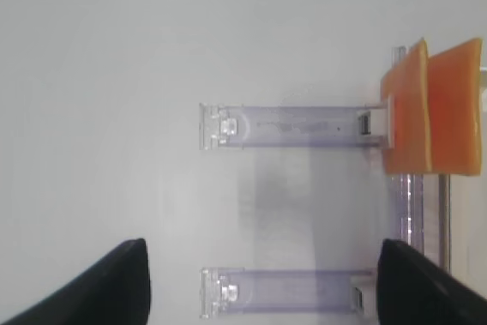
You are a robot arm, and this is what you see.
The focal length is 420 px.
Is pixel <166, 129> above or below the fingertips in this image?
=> Above
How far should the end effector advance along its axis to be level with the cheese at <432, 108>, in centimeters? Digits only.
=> 17.7
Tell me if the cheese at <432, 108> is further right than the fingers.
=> Yes
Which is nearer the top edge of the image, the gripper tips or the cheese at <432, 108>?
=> The cheese at <432, 108>
